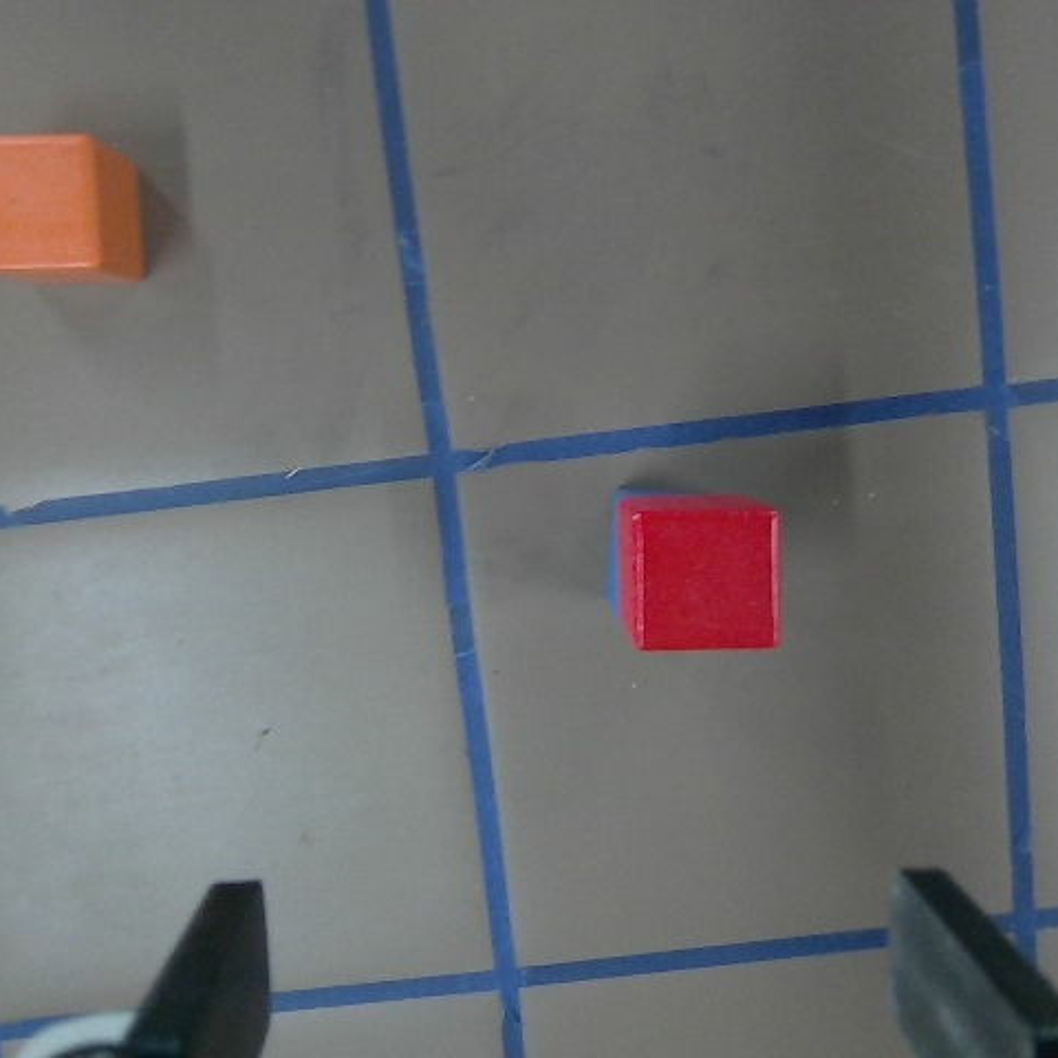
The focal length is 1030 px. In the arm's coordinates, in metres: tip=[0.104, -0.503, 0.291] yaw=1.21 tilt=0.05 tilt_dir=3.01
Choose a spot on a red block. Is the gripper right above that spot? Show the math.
Red block: at (699, 556)
Going straight down, the gripper lands at: (533, 618)
Offset right in the image ≈ 0.055 m
Offset up in the image ≈ 0.035 m
Image right, in the arm's axes = (cos(yaw), sin(yaw)) = (cos(1.21), sin(1.21)) = (0.353, 0.936)
Image up, in the arm's axes = (-sin(yaw), cos(yaw)) = (-0.936, 0.353)
Move = offset right × image right + offset up × image up = 0.055 × (0.353, 0.936) + 0.035 × (-0.936, 0.353) = (-0.013, 0.064) m
Goal = tip + move = (0.104, -0.503) + (-0.013, 0.064) = (0.091, -0.439) m
Distance to move = √((-0.013)² + 0.064²) = 0.065 m
Lined up (within 0.02 m)? 0.065 ≥ 0.02, so no
